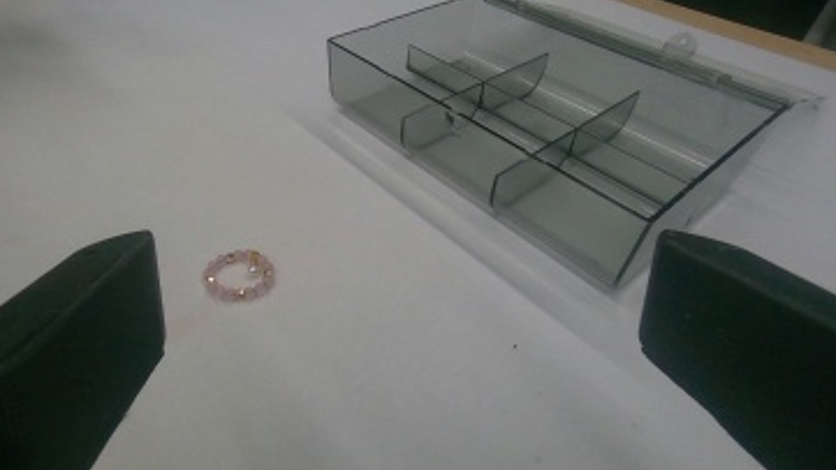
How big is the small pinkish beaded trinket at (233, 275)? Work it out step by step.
Physical size ≈ 2.9 cm
Endpoints: (202, 275), (274, 275)
Size in pixels = 274 - 202 = 72 px
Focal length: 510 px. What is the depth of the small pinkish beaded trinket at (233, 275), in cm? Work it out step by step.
Depth = focal length × physical size / size in pixels = 510 × 2.9 / 72 = 20.5 cm
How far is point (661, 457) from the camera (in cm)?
15.4
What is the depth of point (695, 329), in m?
0.080
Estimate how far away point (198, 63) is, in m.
0.346
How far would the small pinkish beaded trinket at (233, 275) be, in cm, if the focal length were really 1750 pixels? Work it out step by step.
Depth = focal length × physical size / size in pixels = 1750 × 2.9 / 72 = 70.5 cm
